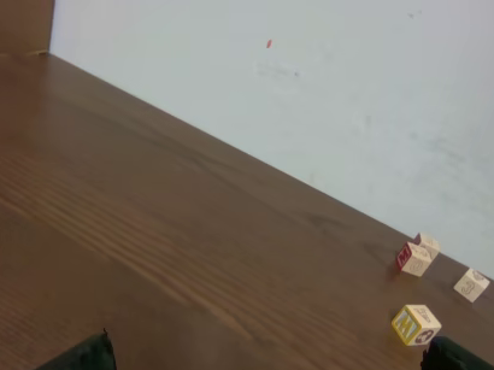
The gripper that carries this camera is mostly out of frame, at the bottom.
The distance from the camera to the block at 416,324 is 392 mm.
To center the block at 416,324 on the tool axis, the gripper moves 146 mm right and 197 mm down.
